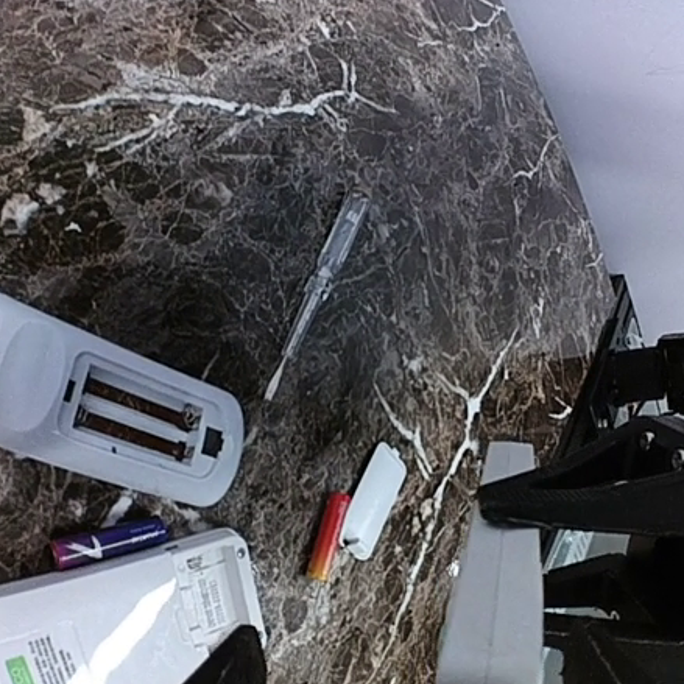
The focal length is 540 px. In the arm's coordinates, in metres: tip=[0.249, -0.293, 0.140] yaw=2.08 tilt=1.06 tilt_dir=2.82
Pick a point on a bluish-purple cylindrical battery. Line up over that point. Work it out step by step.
Bluish-purple cylindrical battery: pixel (111, 542)
Going straight down, the gripper lands at: (417, 650)
Gap right in the picture ≈ -0.014 m
Gap up in the picture ≈ 0.010 m
Picture right, in the arm's axes = (cos(yaw), sin(yaw)) = (cos(2.08), sin(2.08)) = (-0.487, 0.873)
Picture up, in the arm's axes = (-sin(yaw), cos(yaw)) = (-0.873, -0.487)
Move = gap right × picture right + gap up × picture up = -0.014 × (-0.487, 0.873) + 0.010 × (-0.873, -0.487) = (-0.002, -0.017) m
New position = tip + move = (0.249, -0.293) + (-0.002, -0.017) = (0.247, -0.310) m
Length of the move = √((-0.002)² + (-0.017)²) = 0.017 m
Already lined up (within 0.02 m)? 0.017 < 0.02, so yes
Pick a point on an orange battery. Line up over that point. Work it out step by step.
Orange battery: pixel (329, 539)
Going straight down, the gripper lands at: (417, 650)
Gap right in the picture ≈ 0.090 m (as if seen from straight overhead; perspective puts the point's pixel left of the landing spot)
Gap up in the picture ≈ 0.006 m
Picture right, in the arm's axes = (cos(yaw), sin(yaw)) = (cos(2.08), sin(2.08)) = (-0.487, 0.873)
Picture up, in the arm's axes = (-sin(yaw), cos(yaw)) = (-0.873, -0.487)
Move = gap right × picture right + gap up × picture up = 0.090 × (-0.487, 0.873) + 0.006 × (-0.873, -0.487) = (-0.049, 0.076) m
New position = tip + move = (0.249, -0.293) + (-0.049, 0.076) = (0.200, -0.217) m
Length of the move = √((-0.049)² + 0.076²) = 0.090 m
Already lined up (within 0.02 m)? 0.090 ≥ 0.02, so no
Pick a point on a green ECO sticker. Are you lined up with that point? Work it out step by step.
Green ECO sticker: pixel (17, 667)
Going straight down, the gripper lands at: (417, 650)
Gap right in the picture ≈ -0.052 m
Gap up in the picture ≈ -0.029 m
Picture right, in the arm's axes = (cos(yaw), sin(yaw)) = (cos(2.08), sin(2.08)) = (-0.487, 0.873)
Picture up, in the arm's axes = (-sin(yaw), cos(yaw)) = (-0.873, -0.487)
Move = gap right × picture right + gap up × picture up = -0.052 × (-0.487, 0.873) + (-0.029) × (-0.873, -0.487) = (0.051, -0.031) m
New position = tip + move = (0.249, -0.293) + (0.051, -0.031) = (0.300, -0.324) m
Length of the move = √(0.051² + (-0.031)²) = 0.060 m
Lined up (within 0.02 m)? 0.060 ≥ 0.02, so no
